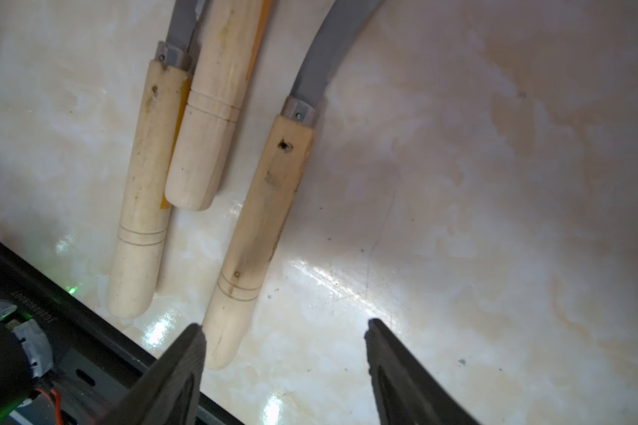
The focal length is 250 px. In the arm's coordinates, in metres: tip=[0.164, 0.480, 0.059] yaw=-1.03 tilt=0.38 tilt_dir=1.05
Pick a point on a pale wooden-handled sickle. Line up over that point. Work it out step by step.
Pale wooden-handled sickle: pixel (233, 31)
Going straight down, the gripper lands at: (303, 284)
Gap right in the picture ≈ -0.028 m
Gap up in the picture ≈ 0.111 m
Picture right, in the arm's axes = (cos(yaw), sin(yaw)) = (cos(-1.03), sin(-1.03)) = (0.515, -0.857)
Picture up, in the arm's axes = (-sin(yaw), cos(yaw)) = (0.857, 0.515)
Move = gap right × picture right + gap up × picture up = -0.028 × (0.515, -0.857) + 0.111 × (0.857, 0.515) = (0.081, 0.081) m
New position = tip + move = (0.164, 0.480) + (0.081, 0.081) = (0.245, 0.561) m
Length of the move = √(0.081² + 0.081²) = 0.115 m
Lined up to begin with (within 0.02 m)? 0.115 ≥ 0.02, so no
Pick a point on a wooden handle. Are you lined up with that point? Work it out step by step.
Wooden handle: pixel (290, 140)
Going straight down, the gripper lands at: (303, 284)
Gap right in the picture ≈ -0.004 m
Gap up in the picture ≈ 0.070 m
Picture right, in the arm's axes = (cos(yaw), sin(yaw)) = (cos(-1.03), sin(-1.03)) = (0.515, -0.857)
Picture up, in the arm's axes = (-sin(yaw), cos(yaw)) = (0.857, 0.515)
Move = gap right × picture right + gap up × picture up = -0.004 × (0.515, -0.857) + 0.070 × (0.857, 0.515) = (0.058, 0.039) m
New position = tip + move = (0.164, 0.480) + (0.058, 0.039) = (0.222, 0.519) m
Length of the move = √(0.058² + 0.039²) = 0.070 m
Lined up (within 0.02 m)? 0.070 ≥ 0.02, so no
